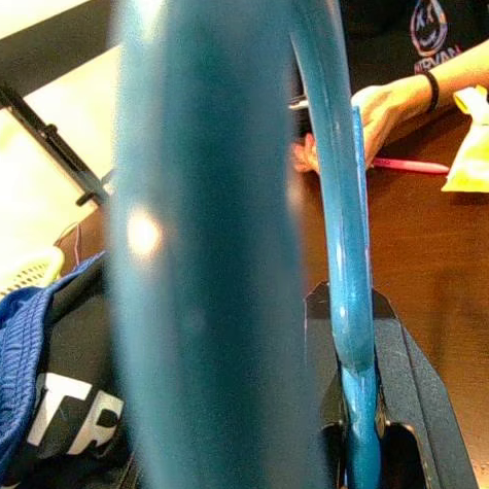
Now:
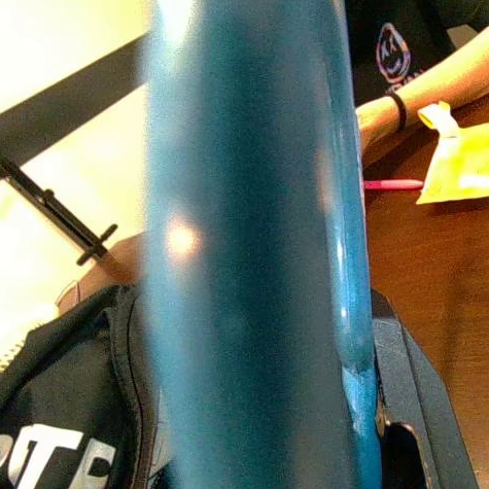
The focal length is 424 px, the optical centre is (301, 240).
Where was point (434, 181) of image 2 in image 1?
[462, 169]
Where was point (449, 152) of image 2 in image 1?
[480, 141]
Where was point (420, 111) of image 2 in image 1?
[455, 94]
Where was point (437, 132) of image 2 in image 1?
[470, 117]
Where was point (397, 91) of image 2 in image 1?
[431, 69]
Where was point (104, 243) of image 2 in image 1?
[105, 187]
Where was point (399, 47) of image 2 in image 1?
[437, 19]
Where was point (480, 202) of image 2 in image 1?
out of view
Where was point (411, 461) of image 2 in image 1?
on the gripper
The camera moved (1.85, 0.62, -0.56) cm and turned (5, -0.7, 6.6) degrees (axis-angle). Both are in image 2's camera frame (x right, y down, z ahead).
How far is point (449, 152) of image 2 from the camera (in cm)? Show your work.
Match in image 1: (480, 141)
Lens distortion: small
With the camera's turn undone = (480, 141) rotated by (-5, 0.7, -6.6) degrees = (472, 159)
Shift in x = 472 - 449 = 23 px
Pixels from centre = 472 - 301 = 171 px
Depth = (focal length * move right - pixels from centre * move ahead) / shift = (424 * 1.85 - 171 * (-0.56)) / 23 = (784.4 - (-95.76)) / 23 = 880.16 / 23 = 38.3 cm
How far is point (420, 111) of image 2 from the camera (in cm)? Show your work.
Match in image 1: (455, 94)
Lens distortion: small
With the camera's turn undone = (455, 94) rotated by (-5, 0.7, -6.6) degrees = (441, 117)
Shift in x = 441 - 420 = 21 px
Pixels from centre = 441 - 301 = 140 px
Depth = (focal length * move right - pixels from centre * move ahead) / shift = (424 * 1.85 - 140 * (-0.56)) / 21 = (784.4 - (-78.4)) / 21 = 862.8 / 21 = 41.1 cm
